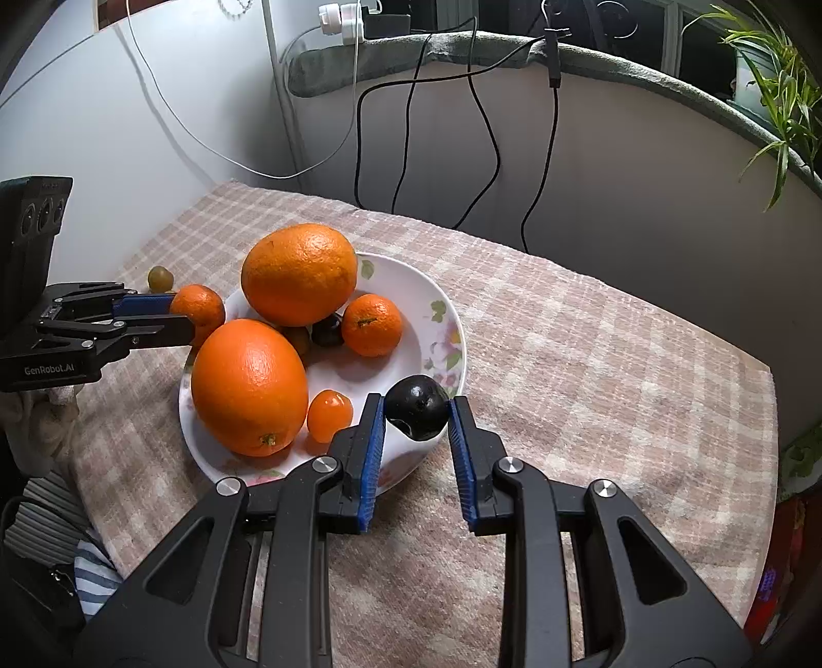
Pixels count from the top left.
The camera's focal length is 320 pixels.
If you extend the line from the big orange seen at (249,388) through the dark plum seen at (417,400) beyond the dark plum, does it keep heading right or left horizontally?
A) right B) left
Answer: A) right
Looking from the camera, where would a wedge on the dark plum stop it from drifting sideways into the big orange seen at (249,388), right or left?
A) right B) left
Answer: B) left
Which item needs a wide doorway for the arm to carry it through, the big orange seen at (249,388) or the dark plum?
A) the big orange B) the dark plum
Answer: A) the big orange
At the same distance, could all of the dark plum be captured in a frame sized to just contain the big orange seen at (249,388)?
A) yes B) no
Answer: A) yes
